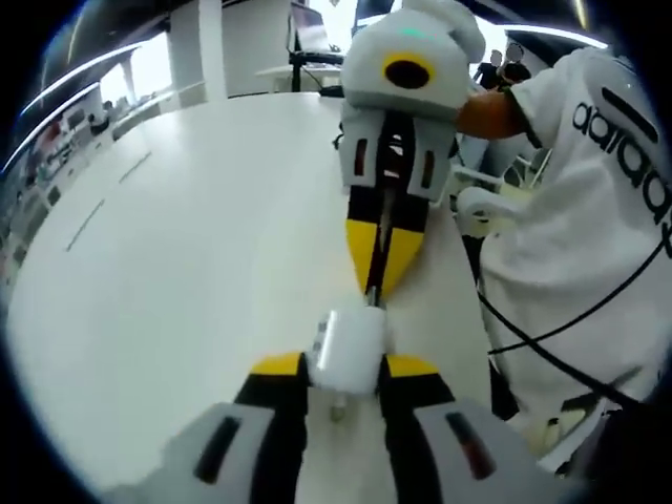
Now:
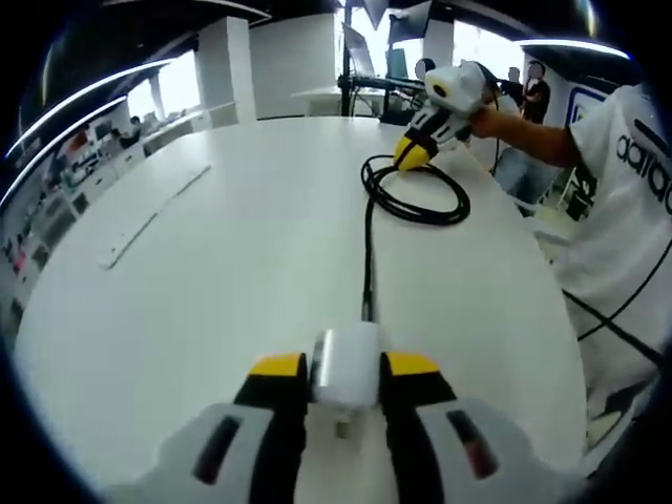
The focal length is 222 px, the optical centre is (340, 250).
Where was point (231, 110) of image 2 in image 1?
[201, 90]
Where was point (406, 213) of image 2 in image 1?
moved
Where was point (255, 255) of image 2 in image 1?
[151, 227]
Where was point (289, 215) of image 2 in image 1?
[184, 191]
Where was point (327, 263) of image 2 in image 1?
[193, 229]
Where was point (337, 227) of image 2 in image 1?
[214, 197]
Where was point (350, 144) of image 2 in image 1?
[271, 119]
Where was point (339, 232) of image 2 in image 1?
[213, 202]
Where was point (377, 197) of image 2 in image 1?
moved
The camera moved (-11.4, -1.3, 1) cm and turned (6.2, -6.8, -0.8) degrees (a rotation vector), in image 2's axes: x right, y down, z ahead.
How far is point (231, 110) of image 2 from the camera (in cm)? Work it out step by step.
Match in image 1: (201, 90)
Lens distortion: too large to triangulate
Estimated depth ≈ 301.8 cm
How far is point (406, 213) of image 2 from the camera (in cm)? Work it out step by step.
Match in image 1: it moved, so can't triangulate
Estimated depth ≈ 23.6 cm
